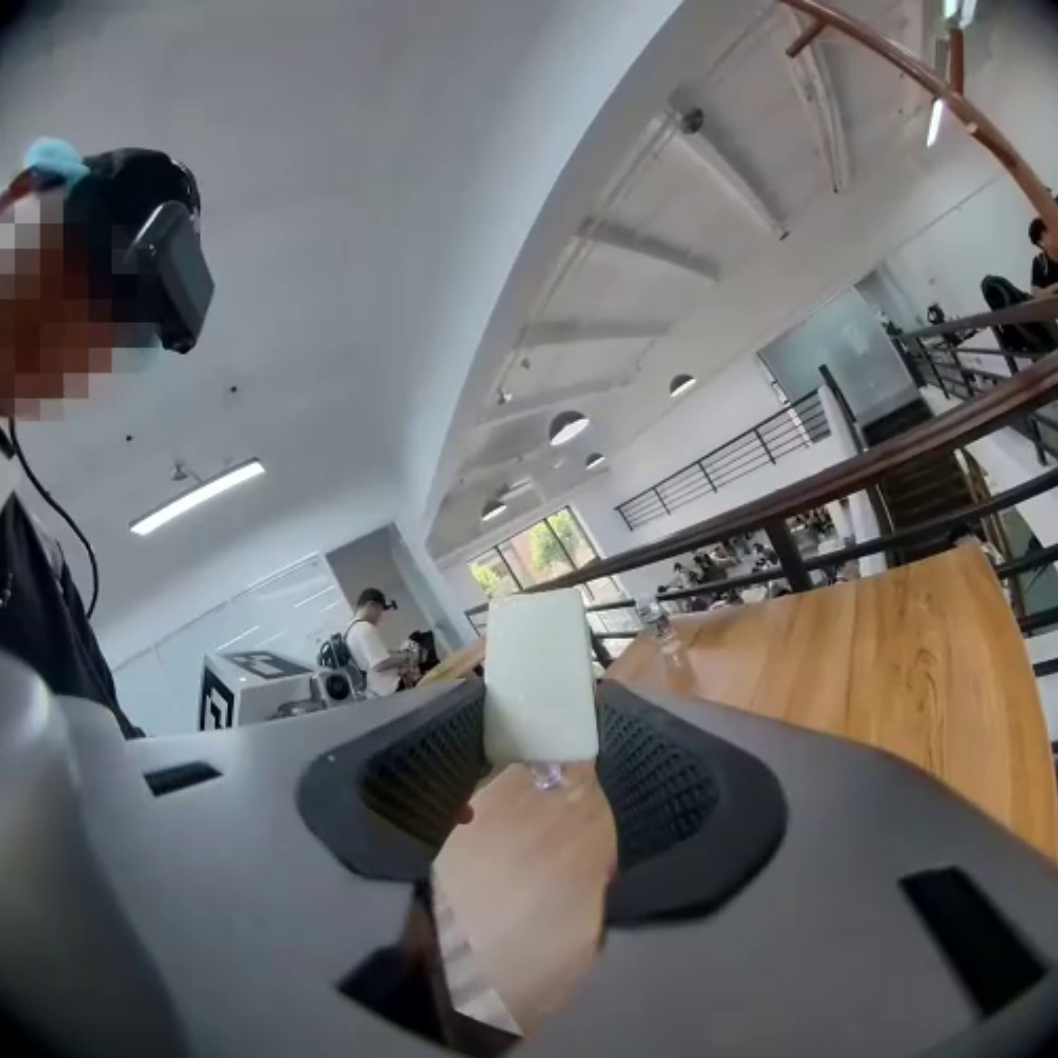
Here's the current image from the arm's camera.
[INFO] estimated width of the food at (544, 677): 3.8 cm
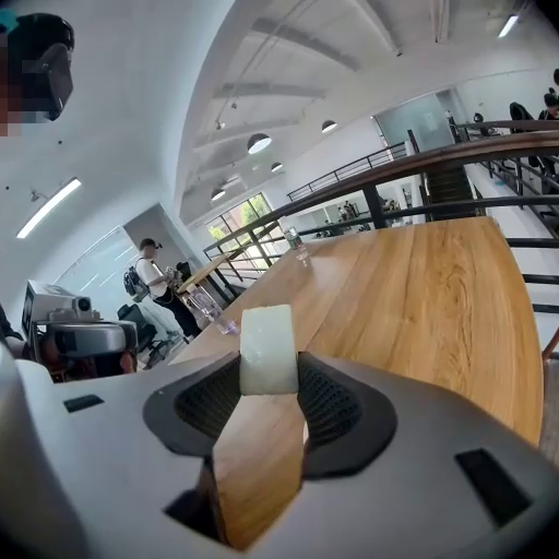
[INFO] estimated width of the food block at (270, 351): 3.7 cm
